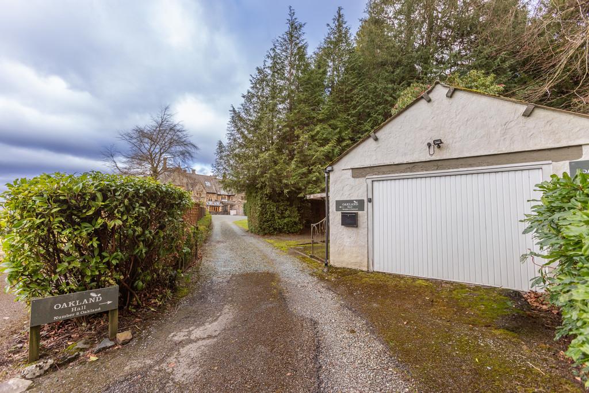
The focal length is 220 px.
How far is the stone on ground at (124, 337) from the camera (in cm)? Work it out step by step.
Edges: (115, 340), (132, 335)
Physical size ≈ 22.4 cm
Size in pixels = √((132 - 115)² + (340 - 335)²) = 18 px
Depth = focal length · physical size / size in pixels = 220 · 22.4 / 18 = 273.8 cm
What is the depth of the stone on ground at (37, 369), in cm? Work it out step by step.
Edges: (20, 375), (54, 364)
Physical size ≈ 36.3 cm
Size in pixels = √((54 - 20)² + (375 - 364)²) = 36 px
Depth = focal length · physical size / size in pixels = 220 · 36.3 / 36 = 221.8 cm
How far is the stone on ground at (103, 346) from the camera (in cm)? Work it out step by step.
Edges: (93, 351), (115, 342)
Physical size ≈ 28.5 cm
Size in pixels = √((115 - 93)² + (351 - 342)²) = 24 px
Depth = focal length · physical size / size in pixels = 220 · 28.5 / 24 = 261.2 cm
